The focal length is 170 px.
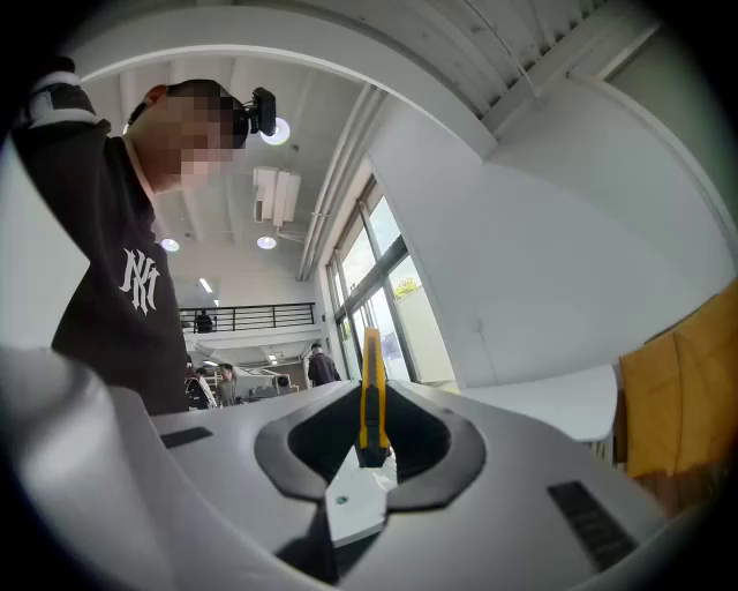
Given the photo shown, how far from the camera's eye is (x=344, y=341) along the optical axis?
507.7cm

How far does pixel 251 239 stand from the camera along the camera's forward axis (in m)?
5.727

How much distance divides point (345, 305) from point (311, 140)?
4225mm

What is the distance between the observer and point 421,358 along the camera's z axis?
8.229 ft

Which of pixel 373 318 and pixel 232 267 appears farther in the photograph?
pixel 232 267

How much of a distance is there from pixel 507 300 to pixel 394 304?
1.956 m

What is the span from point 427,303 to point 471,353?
1114 mm

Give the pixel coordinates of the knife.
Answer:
(370, 387)

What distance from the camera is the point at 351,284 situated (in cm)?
479.1

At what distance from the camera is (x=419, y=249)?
199.6 cm

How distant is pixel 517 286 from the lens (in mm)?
1067

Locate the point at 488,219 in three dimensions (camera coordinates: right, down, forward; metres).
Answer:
(1.000, -0.641, 1.231)

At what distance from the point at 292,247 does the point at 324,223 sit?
8.095 ft

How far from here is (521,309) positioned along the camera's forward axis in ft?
3.395

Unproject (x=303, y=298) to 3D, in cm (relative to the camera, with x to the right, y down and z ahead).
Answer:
(-257.1, 8.7, 661.3)

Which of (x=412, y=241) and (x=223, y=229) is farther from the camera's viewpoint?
(x=223, y=229)

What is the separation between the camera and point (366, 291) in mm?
3687

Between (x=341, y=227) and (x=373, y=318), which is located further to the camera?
(x=341, y=227)
